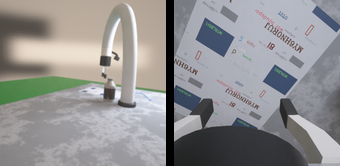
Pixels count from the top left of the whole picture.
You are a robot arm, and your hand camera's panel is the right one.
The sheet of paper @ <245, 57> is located 11.0 cm from the end effector's fingertips.
